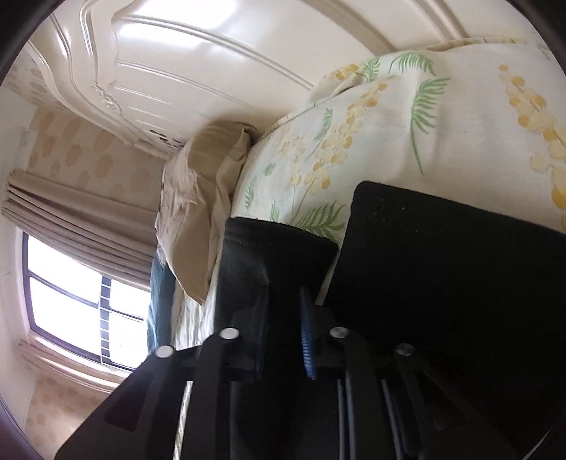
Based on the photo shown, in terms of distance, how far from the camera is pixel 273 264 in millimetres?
123

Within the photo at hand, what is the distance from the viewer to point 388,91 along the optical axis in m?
0.112

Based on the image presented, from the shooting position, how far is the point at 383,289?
8.7 centimetres

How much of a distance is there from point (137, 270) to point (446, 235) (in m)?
1.739

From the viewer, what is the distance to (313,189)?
165mm

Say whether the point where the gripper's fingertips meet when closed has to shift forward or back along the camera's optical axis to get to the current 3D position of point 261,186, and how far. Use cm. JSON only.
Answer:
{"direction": "forward", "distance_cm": 14.6}

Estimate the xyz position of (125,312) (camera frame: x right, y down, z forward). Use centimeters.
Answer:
(-149.4, 69.2, 153.0)

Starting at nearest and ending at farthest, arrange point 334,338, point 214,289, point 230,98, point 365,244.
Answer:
point 334,338
point 365,244
point 230,98
point 214,289

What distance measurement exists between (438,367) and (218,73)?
365mm

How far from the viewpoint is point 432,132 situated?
8.1 centimetres

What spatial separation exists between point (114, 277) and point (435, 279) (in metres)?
1.810

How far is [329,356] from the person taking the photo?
6.6 centimetres

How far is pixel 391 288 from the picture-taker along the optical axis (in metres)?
0.084

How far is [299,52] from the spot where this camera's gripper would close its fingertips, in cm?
23.1

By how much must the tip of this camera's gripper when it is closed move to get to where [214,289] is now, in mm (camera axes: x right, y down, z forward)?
(-126, 55, 232)

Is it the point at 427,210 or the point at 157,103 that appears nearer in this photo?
the point at 427,210

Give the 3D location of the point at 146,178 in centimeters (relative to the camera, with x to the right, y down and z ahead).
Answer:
(-103.0, -43.9, 132.7)

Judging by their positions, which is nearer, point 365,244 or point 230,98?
point 365,244

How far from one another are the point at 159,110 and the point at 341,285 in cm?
58.2

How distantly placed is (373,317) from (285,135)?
243mm

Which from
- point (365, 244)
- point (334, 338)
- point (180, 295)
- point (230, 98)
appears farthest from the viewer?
point (180, 295)

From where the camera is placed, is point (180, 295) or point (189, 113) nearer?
point (189, 113)

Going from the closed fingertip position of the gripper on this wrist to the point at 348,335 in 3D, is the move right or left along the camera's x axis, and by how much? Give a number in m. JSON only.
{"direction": "right", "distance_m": 0.022}

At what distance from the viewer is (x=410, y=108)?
0.094 metres

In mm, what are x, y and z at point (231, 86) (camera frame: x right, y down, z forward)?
(-83, -229, 265)

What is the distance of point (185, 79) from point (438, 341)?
1.395 ft

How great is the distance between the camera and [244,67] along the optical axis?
0.213 metres
